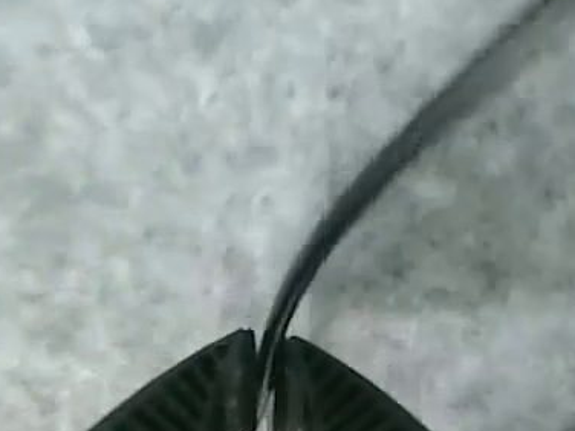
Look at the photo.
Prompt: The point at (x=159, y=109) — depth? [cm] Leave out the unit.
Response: 11.6

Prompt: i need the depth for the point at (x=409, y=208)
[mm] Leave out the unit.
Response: 119

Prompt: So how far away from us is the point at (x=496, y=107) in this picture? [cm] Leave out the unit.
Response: 10.8

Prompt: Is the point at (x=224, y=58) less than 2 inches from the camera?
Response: No.

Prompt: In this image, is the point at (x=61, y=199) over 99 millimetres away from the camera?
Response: Yes.

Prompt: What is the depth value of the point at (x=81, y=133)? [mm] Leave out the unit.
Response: 120

